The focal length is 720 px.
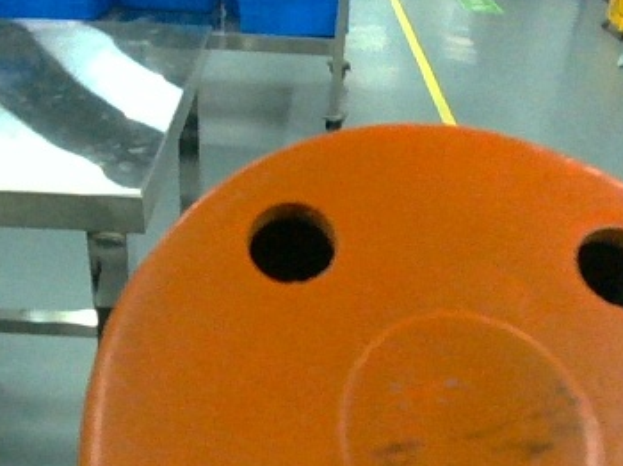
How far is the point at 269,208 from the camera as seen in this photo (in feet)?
0.27

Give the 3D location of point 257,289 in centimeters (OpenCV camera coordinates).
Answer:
(-0.6, 0.6, 7.7)

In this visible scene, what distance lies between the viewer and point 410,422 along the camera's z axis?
0.07 metres

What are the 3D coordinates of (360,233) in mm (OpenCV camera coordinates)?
(5, 0, 81)

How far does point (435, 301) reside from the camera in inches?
3.00

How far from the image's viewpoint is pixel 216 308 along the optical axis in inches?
2.97

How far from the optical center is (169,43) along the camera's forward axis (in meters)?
1.07

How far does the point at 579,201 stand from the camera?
0.08 metres

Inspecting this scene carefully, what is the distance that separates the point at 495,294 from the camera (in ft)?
0.25

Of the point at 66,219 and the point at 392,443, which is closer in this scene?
the point at 392,443

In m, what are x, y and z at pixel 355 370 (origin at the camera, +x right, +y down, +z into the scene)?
(0.004, 0.014, 0.072)

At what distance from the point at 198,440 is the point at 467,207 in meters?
0.04

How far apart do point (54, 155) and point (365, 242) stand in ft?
2.20

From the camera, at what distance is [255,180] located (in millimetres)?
85

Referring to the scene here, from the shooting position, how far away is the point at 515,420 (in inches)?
2.75

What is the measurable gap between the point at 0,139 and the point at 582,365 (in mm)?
745

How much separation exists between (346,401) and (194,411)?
0.01 m

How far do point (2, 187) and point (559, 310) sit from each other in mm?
628
